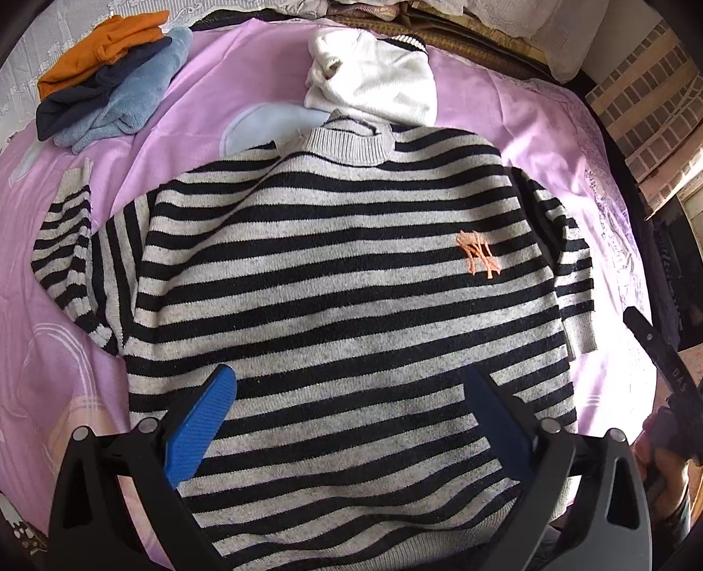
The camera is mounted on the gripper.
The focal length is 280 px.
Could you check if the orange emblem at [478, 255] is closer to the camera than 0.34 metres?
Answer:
Yes.
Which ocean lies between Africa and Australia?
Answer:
The Indian Ocean
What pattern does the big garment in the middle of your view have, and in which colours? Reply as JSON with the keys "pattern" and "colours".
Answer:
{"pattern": "stripes", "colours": ["black", "grey"]}
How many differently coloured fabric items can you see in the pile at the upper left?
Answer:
There are three items in the pile.
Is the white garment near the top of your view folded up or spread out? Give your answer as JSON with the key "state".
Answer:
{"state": "folded up"}
